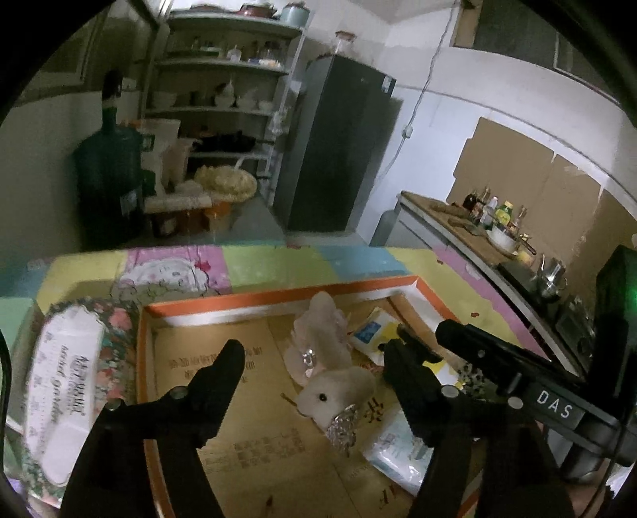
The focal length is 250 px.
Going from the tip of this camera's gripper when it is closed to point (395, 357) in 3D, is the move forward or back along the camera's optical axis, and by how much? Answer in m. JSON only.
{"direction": "back", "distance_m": 0.035}

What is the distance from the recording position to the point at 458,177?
1290 millimetres

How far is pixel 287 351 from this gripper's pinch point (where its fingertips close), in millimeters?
68

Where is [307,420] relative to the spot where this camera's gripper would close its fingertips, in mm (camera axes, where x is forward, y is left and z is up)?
(22, 6, -66)

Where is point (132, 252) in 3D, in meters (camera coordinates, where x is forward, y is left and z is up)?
(0.236, 0.224, 0.032)

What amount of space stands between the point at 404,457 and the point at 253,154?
1871mm

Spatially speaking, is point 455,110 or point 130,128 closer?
point 130,128

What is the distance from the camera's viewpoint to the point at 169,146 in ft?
2.795

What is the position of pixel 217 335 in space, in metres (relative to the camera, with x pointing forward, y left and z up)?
(0.185, 0.081, -0.047)

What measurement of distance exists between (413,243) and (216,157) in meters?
1.412

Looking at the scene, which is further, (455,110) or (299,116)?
(299,116)

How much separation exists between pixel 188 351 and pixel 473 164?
1651 millimetres

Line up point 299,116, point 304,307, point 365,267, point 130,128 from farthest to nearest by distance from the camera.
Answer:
point 299,116 → point 130,128 → point 365,267 → point 304,307

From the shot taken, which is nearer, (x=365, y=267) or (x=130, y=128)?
(x=365, y=267)

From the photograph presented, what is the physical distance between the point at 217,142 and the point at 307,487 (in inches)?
73.26

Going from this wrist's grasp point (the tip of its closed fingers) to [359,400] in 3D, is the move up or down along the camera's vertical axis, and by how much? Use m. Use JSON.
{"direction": "down", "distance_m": 0.034}

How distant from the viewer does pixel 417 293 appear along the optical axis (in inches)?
11.27

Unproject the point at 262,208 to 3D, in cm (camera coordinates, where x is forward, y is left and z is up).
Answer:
(105.4, 24.3, 31.4)

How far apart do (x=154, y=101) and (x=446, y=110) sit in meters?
1.975

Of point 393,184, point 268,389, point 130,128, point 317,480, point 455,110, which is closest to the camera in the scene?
point 317,480

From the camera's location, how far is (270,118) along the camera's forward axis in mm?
1586

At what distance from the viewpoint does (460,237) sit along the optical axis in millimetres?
811

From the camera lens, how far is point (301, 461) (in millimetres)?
127

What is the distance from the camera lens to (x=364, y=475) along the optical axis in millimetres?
125

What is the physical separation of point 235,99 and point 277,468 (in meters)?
1.833

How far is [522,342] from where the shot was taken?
0.949 ft

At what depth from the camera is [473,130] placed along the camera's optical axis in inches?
43.50
